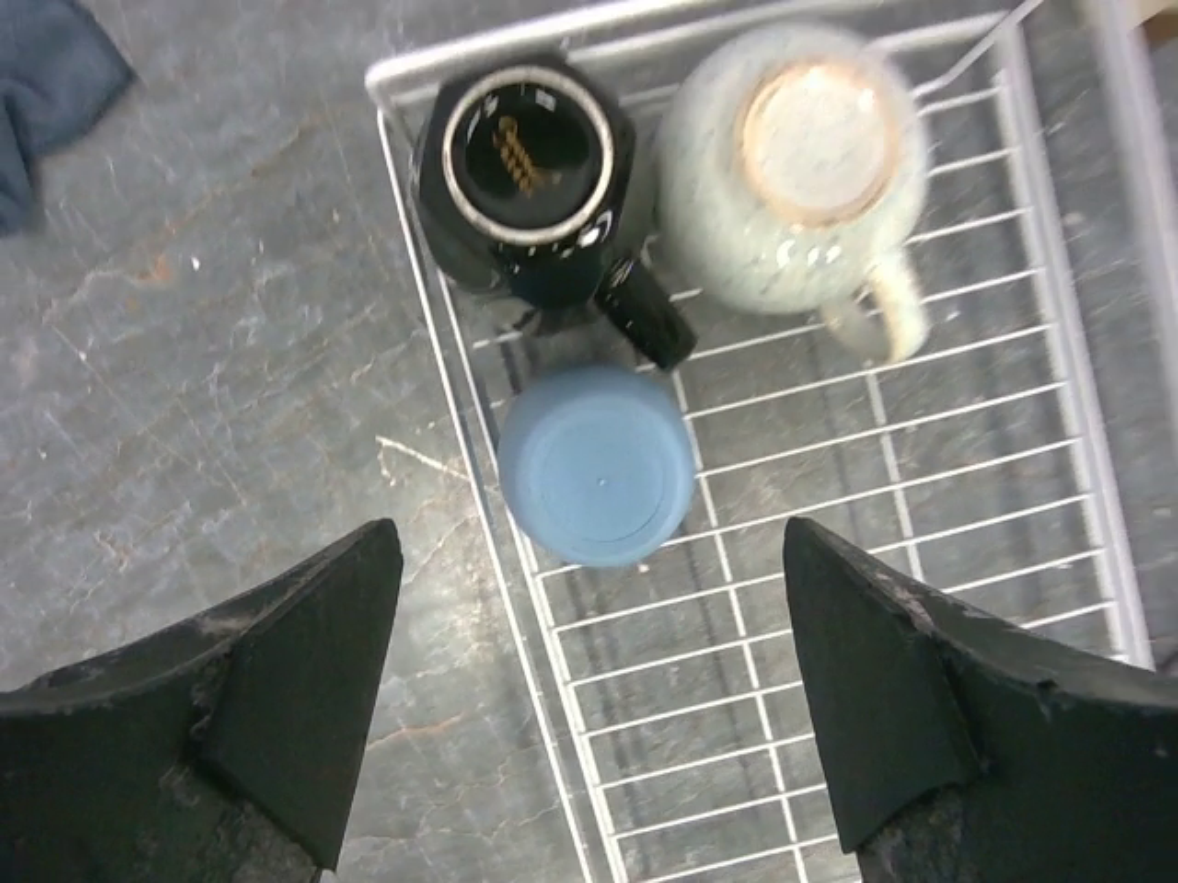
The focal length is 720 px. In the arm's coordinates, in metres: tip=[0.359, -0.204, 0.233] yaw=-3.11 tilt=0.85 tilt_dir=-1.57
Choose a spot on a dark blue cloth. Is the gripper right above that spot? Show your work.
Dark blue cloth: at (63, 72)
Where the gripper would land: (585, 499)
Error right in the picture: about -0.240 m
Error up in the picture: about 0.188 m
Picture right, in the arm's axes = (cos(yaw), sin(yaw)) = (cos(-3.11), sin(-3.11)) = (-1.000, -0.032)
Picture up, in the arm's axes = (-sin(yaw), cos(yaw)) = (0.032, -1.000)
Move = error right * picture right + error up * picture up = -0.240 * (-1.000, -0.032) + 0.188 * (0.032, -1.000) = (0.246, -0.180) m
Goal = tip + move = (0.359, -0.204) + (0.246, -0.180) = (0.605, -0.384) m
Length of the move = sqrt(0.246^2 + (-0.180)^2) = 0.305 m
Lined up (within 0.02 m)? 0.305 >= 0.02, so no
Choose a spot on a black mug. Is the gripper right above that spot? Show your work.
Black mug: at (534, 175)
Where the gripper would land: (585, 499)
Error right in the picture: about -0.013 m
Error up in the picture: about 0.091 m
Picture right, in the arm's axes = (cos(yaw), sin(yaw)) = (cos(-3.11), sin(-3.11)) = (-1.000, -0.032)
Picture up, in the arm's axes = (-sin(yaw), cos(yaw)) = (0.032, -1.000)
Move = error right * picture right + error up * picture up = -0.013 * (-1.000, -0.032) + 0.091 * (0.032, -1.000) = (0.016, -0.091) m
Goal = tip + move = (0.359, -0.204) + (0.016, -0.091) = (0.375, -0.295) m
Length of the move = sqrt(0.016^2 + (-0.091)^2) = 0.092 m
Lined up (within 0.02 m)? 0.092 >= 0.02, so no
